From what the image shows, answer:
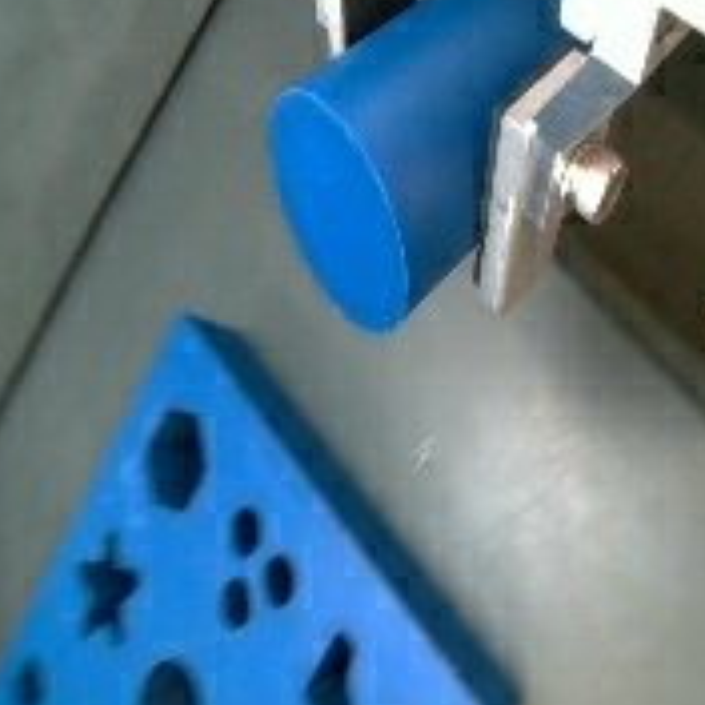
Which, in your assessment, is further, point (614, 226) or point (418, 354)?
point (418, 354)

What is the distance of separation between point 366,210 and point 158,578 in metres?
0.270

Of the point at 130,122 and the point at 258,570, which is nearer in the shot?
the point at 258,570

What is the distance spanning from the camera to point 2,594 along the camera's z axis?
18.45 inches

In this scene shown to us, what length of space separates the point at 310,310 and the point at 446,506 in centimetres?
11.9

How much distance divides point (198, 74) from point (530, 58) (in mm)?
357

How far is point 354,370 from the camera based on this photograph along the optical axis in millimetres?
356

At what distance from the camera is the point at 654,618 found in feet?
0.892

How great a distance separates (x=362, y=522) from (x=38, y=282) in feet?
0.973

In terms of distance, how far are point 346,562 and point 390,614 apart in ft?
0.089

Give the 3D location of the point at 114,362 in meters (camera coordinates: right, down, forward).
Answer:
(-0.164, 0.005, 0.444)

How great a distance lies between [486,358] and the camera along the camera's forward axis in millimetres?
321

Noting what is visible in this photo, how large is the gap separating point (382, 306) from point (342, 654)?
0.221 metres

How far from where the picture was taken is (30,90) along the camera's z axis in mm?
428

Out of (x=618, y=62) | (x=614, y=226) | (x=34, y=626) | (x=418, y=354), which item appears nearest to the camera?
(x=618, y=62)

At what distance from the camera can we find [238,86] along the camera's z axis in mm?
421

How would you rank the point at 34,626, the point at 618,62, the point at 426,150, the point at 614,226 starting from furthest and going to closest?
the point at 34,626, the point at 614,226, the point at 426,150, the point at 618,62

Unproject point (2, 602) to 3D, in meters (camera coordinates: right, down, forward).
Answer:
(-0.250, 0.134, 0.468)

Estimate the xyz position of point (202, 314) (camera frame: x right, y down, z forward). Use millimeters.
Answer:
(-96, -19, 412)

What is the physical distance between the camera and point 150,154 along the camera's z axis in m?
0.452

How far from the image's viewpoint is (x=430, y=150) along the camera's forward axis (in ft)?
0.377

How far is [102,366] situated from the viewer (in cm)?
44.9

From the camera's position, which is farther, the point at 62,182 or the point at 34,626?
the point at 62,182
